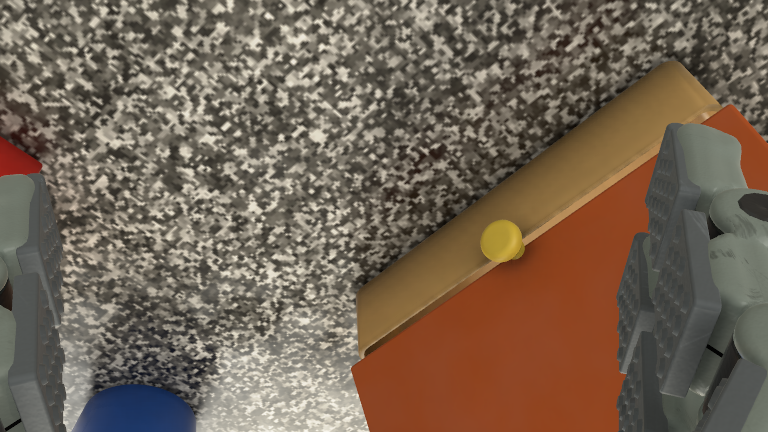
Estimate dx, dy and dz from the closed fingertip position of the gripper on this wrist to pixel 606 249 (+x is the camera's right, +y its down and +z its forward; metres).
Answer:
(0.104, 0.015, 0.167)

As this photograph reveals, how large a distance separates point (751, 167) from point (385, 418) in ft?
0.667

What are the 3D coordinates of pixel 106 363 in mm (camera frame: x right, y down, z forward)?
(-176, 93, 450)

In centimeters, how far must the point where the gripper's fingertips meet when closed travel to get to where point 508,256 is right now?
19.0

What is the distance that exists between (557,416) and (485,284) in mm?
72

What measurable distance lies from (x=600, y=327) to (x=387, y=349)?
0.377ft

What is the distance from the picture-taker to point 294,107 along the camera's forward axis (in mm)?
351

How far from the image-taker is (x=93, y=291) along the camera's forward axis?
0.413 meters

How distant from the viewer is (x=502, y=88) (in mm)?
353

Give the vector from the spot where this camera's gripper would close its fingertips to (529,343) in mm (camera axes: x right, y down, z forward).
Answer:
(72, 58, 175)

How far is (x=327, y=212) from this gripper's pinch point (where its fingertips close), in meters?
0.246

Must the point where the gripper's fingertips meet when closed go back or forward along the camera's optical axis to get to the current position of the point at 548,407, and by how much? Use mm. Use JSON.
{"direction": "forward", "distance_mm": 159}

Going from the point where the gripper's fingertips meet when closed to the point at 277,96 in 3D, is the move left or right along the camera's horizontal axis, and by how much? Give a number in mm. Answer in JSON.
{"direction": "left", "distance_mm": 46}

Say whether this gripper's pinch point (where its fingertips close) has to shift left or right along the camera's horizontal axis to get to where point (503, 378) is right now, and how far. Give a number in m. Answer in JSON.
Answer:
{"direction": "right", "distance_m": 0.060}

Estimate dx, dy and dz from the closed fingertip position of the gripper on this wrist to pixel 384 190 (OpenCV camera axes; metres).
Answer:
(0.006, -0.013, 0.239)

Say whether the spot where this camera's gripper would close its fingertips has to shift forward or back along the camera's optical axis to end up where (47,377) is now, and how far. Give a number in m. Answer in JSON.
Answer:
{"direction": "back", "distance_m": 0.047}

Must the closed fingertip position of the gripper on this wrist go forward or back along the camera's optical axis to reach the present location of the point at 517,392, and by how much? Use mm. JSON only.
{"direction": "forward", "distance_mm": 171}

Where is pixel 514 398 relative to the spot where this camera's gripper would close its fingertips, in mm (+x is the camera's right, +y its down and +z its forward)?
(64, 82, 171)

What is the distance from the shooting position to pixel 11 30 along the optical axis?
1.047ft

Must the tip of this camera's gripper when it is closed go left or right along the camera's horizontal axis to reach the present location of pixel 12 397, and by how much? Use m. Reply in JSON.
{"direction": "left", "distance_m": 0.045}
